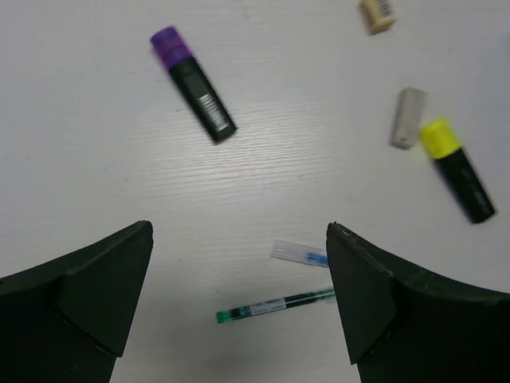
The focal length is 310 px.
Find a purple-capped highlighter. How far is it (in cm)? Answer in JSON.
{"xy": [194, 83], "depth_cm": 26.3}
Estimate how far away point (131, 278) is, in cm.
12.7
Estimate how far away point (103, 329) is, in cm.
10.2
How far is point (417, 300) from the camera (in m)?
0.068
